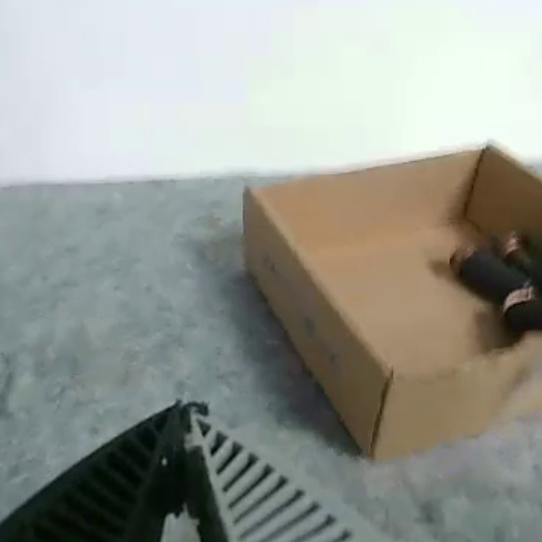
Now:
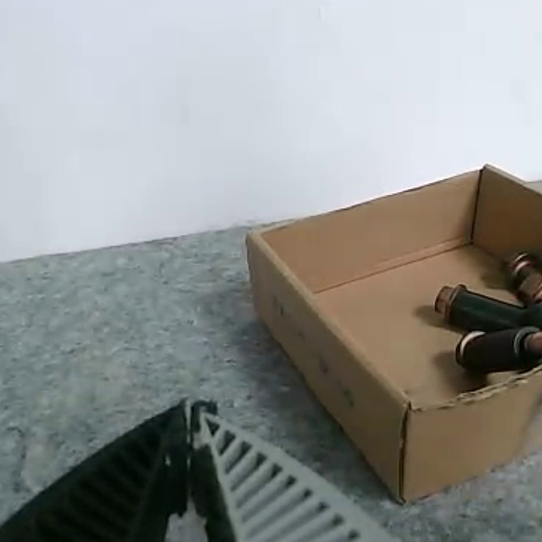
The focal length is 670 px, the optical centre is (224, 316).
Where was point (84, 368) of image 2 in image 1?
[73, 302]
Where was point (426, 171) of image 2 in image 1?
[428, 141]
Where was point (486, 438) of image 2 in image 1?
[465, 408]
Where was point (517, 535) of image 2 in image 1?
[485, 501]
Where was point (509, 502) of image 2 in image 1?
[480, 470]
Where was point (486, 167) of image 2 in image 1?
[488, 147]
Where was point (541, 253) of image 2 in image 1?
[532, 235]
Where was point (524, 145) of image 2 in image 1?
[528, 126]
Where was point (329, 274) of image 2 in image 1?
[325, 234]
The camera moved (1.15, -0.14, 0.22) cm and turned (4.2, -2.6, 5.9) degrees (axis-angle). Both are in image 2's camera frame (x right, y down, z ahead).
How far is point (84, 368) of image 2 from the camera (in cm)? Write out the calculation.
Same point in image 1: (73, 302)
Lens distortion: small
With the camera's turn undone = (73, 302) rotated by (-4.2, 2.6, -5.9) degrees = (106, 365)
Disparity in x = 106 − 84 = 22 px
Pixels from centre = 106 − 224 = -118 px
Depth = (focal length × move right − pixels from centre × move ahead) ÷ disparity = (670 × 1.15 − (-118) × 0.22) ÷ 22 = (770.5 − (-25.96)) ÷ 22 = 796.46 ÷ 22 = 36.2 cm
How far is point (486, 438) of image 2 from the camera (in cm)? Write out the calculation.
Same point in image 1: (465, 408)
Lens distortion: small
With the camera's turn undone = (465, 408) rotated by (-4.2, 2.6, -5.9) degrees = (514, 433)
Disparity in x = 514 − 486 = 28 px
Pixels from centre = 514 − 224 = 290 px
Depth = (focal length × move right − pixels from centre × move ahead) ÷ disparity = (670 × 1.15 − 290 × 0.22) ÷ 28 = (770.5 − 63.8) ÷ 28 = 706.7 ÷ 28 = 25.2 cm
